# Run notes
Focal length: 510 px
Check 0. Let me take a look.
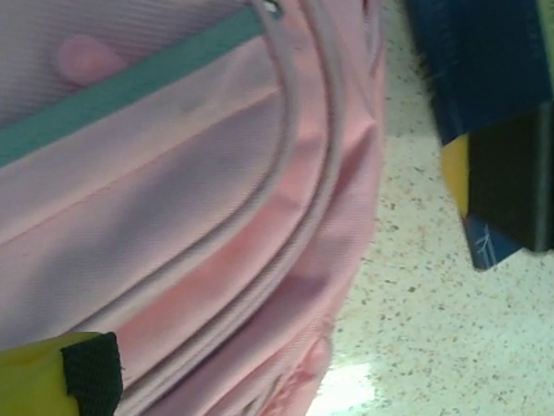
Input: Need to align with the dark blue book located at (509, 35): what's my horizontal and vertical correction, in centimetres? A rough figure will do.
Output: Roughly 9 cm right and 1 cm up.
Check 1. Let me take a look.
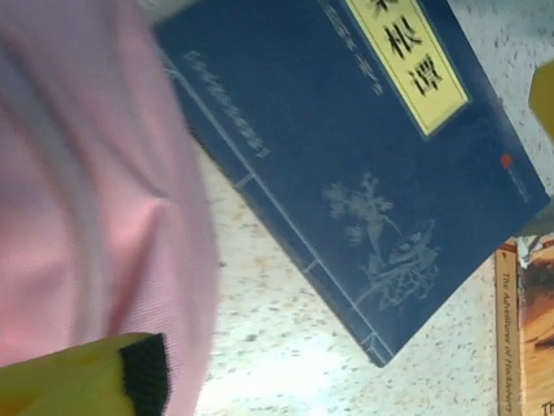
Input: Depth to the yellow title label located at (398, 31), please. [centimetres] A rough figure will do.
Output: Around 23 cm.
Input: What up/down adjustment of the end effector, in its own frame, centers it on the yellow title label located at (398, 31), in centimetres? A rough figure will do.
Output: 3 cm up relative to the gripper axis.
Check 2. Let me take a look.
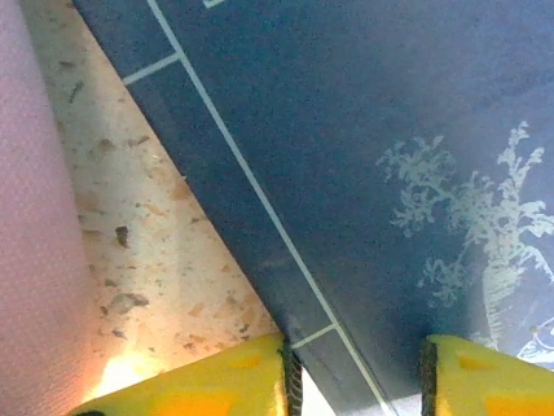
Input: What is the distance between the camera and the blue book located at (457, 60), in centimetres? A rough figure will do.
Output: About 8 cm from the camera.
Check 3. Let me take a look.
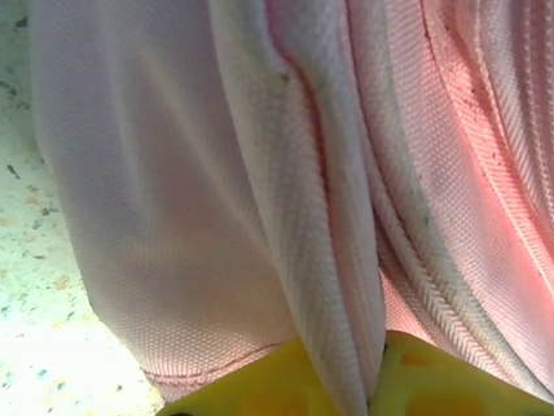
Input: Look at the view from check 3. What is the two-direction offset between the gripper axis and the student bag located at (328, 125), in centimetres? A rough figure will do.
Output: Needs 0 cm left and 5 cm up to point at the student bag located at (328, 125).
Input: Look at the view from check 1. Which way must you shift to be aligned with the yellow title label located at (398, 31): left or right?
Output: My answer: right.
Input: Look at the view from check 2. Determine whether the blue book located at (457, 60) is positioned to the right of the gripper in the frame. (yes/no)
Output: yes
